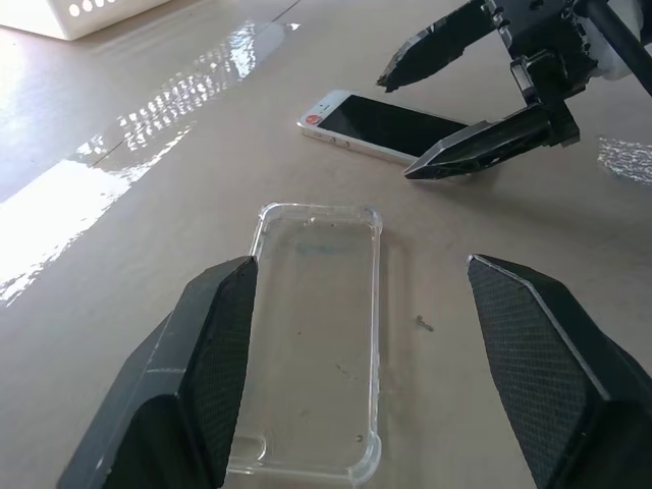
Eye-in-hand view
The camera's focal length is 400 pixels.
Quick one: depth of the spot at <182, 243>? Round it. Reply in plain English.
The camera sees the spot at <182, 243> at a depth of 0.19 metres.
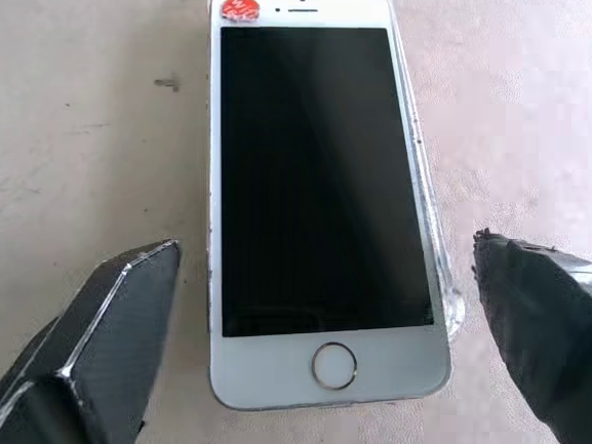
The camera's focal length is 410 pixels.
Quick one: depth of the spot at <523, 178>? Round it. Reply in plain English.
The camera sees the spot at <523, 178> at a depth of 0.13 metres.
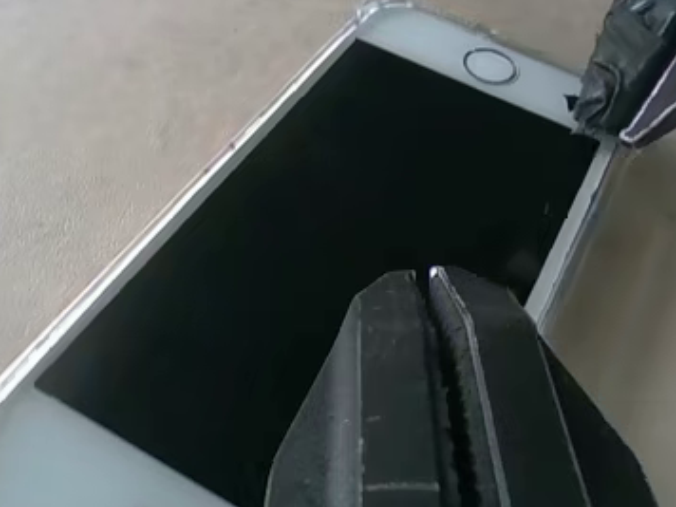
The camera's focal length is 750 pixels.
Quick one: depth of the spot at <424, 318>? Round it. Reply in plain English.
The camera sees the spot at <424, 318> at a depth of 0.08 metres.
